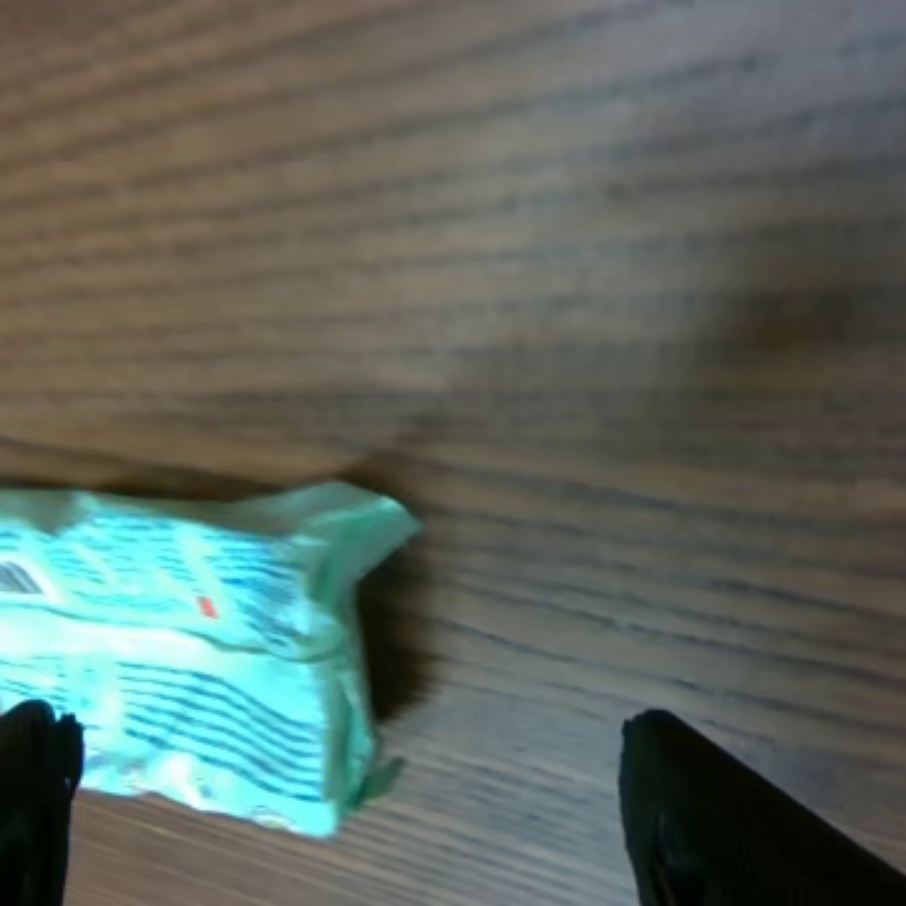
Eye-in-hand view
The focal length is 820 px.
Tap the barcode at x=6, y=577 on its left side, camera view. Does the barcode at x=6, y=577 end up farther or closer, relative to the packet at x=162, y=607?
closer

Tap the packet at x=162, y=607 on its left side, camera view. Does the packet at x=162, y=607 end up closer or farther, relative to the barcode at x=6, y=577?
farther

